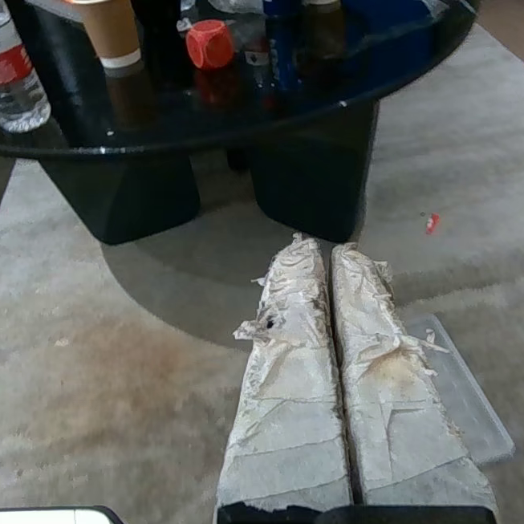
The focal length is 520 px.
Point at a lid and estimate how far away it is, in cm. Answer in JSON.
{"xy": [471, 409], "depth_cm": 78.3}
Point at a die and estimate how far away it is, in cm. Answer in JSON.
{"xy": [210, 43], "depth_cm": 68.3}
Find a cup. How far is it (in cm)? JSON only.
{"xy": [110, 33], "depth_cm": 71.4}
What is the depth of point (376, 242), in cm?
105.2
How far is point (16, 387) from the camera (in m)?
0.912
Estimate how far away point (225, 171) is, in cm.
129.4
